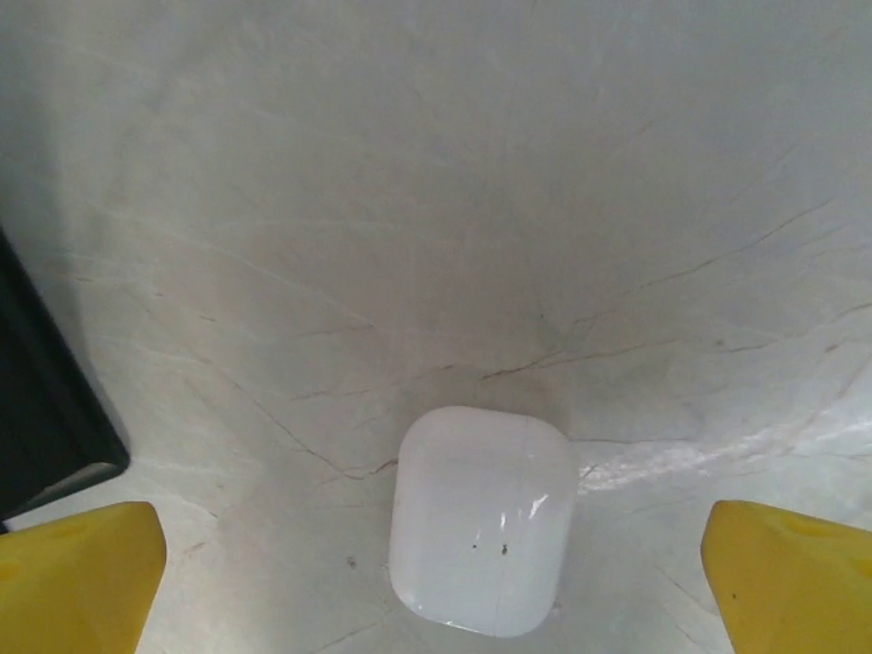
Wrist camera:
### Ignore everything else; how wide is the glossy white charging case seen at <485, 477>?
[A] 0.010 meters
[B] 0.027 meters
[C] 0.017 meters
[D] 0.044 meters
D

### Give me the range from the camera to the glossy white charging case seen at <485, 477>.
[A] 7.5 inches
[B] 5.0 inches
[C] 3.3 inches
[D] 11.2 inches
B

